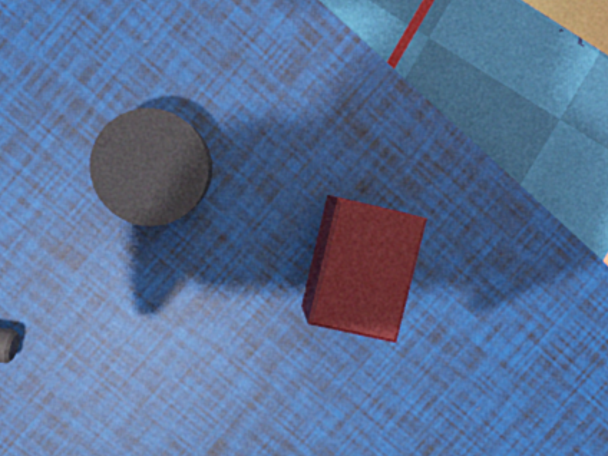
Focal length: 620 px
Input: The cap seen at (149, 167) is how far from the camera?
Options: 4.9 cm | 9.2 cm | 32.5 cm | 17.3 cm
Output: 17.3 cm
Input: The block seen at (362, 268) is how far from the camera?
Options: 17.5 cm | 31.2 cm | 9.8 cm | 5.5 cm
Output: 17.5 cm
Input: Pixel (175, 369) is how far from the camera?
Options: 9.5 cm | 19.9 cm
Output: 19.9 cm
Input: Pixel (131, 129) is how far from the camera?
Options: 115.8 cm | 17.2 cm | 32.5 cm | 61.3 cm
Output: 17.2 cm
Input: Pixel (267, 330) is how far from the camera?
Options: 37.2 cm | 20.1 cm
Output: 20.1 cm
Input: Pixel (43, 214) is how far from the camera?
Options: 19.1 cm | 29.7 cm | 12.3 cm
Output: 19.1 cm
